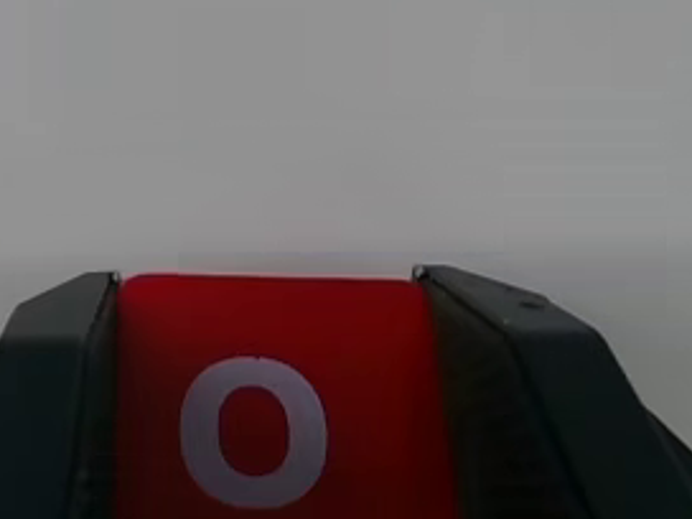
The distance from the camera to the spot at <80, 311> comes out to 8.0 cm.
Seen from the camera, of the spot at <258, 314> and the spot at <672, 454> the further one is the spot at <258, 314>.
In this image, the depth of the spot at <248, 459> is roughly 9.0 cm.
